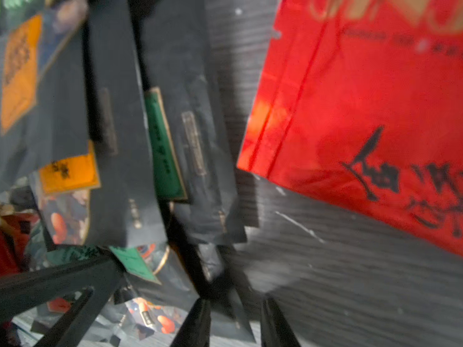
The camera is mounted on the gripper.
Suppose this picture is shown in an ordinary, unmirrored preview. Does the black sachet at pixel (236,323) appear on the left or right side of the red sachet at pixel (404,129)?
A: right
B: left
B: left
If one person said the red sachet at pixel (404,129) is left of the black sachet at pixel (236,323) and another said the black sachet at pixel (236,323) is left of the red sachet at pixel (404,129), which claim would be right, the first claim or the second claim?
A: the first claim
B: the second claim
B: the second claim
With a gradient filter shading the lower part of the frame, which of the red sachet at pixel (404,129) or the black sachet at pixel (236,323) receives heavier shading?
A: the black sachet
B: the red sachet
A: the black sachet
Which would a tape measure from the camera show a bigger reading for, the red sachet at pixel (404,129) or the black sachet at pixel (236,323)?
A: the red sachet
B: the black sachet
B: the black sachet
